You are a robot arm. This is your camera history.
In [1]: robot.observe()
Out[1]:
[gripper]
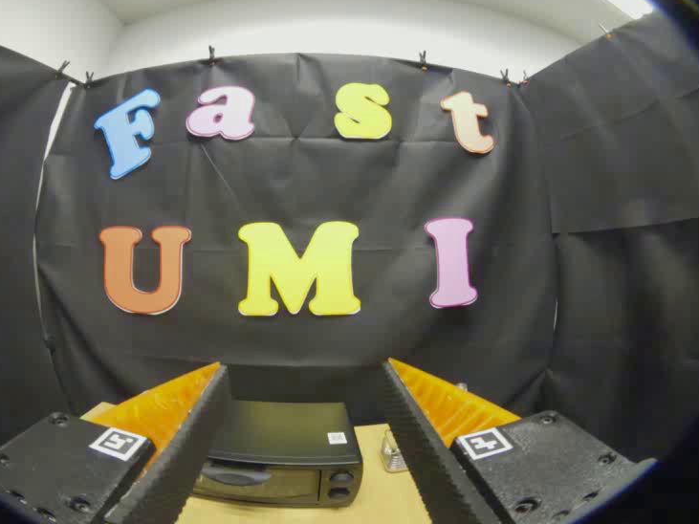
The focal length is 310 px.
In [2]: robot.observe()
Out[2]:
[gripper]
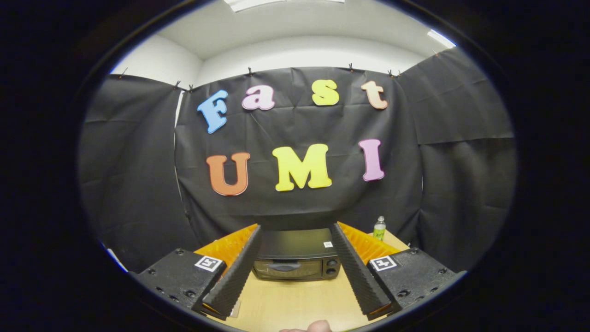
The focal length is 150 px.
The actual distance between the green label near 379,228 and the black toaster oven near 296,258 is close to 450mm.
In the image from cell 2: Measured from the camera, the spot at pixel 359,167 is 959mm away.
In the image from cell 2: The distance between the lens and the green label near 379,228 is 628mm.
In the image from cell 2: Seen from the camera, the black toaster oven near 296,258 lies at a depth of 451mm.
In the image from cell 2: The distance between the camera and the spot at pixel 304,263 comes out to 443mm.
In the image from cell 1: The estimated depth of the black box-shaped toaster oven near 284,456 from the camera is 411mm.
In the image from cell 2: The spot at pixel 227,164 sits 989mm from the camera.
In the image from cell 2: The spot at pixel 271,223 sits 958mm from the camera.
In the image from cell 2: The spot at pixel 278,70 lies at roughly 984mm from the camera.
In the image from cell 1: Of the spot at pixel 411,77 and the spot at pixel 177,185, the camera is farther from the spot at pixel 411,77.
